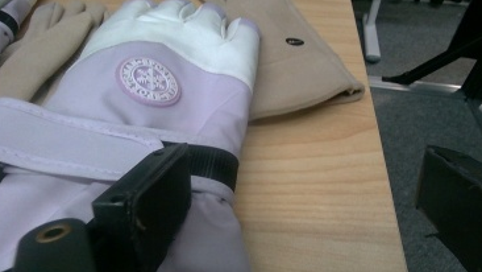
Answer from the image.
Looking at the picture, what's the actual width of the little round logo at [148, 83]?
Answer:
2.6 cm
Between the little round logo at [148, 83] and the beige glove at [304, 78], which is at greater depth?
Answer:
the beige glove
